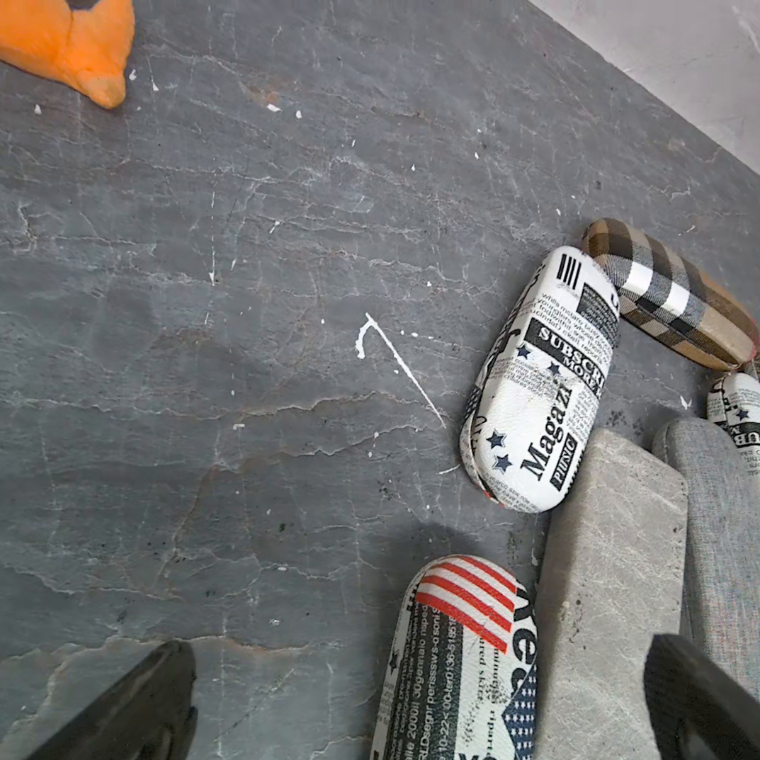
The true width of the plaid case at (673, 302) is 0.055 meters.
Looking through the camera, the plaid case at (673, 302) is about 0.317 meters away.
